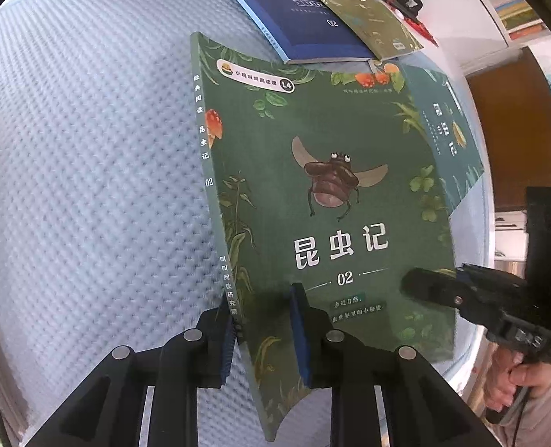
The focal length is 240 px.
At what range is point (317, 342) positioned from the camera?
0.242 ft

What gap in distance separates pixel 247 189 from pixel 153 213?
50mm

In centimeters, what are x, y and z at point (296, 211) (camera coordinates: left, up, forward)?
(-1.2, 0.7, 13.5)

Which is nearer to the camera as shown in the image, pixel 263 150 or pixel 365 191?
pixel 263 150

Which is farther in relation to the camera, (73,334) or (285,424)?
(285,424)

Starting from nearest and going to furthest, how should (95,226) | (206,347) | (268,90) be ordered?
(206,347) < (95,226) < (268,90)

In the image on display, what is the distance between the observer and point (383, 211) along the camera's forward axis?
0.154 metres

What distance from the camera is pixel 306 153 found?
0.456 ft

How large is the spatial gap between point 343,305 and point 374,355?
73 millimetres

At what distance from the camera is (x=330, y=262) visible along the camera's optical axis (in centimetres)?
14.1

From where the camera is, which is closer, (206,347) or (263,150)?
(206,347)

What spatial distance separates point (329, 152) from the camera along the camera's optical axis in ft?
0.477

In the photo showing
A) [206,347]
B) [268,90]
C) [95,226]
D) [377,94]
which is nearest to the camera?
[206,347]

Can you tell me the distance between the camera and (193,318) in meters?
0.117

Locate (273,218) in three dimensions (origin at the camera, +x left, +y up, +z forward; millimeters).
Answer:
(1, 3, 127)

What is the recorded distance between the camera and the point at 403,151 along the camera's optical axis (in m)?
0.164

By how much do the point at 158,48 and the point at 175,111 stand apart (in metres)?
0.056

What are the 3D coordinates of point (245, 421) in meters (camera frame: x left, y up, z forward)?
(0.018, -0.137, 0.123)

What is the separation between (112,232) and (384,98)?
0.700 feet

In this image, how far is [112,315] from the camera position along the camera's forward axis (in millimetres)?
99

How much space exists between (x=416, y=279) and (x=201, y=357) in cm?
13.5

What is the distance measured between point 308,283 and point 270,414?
8.0 centimetres

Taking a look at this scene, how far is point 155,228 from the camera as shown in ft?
0.367
